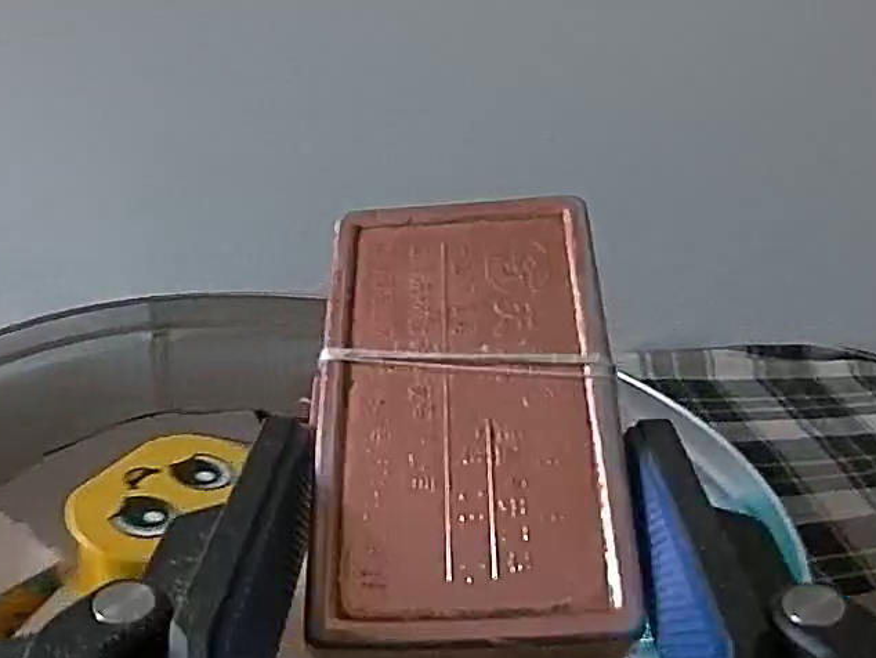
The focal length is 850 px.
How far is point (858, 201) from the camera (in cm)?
45.6
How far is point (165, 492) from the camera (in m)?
0.195
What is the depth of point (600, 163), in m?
0.425
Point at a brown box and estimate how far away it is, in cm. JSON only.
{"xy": [470, 488], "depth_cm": 10.6}
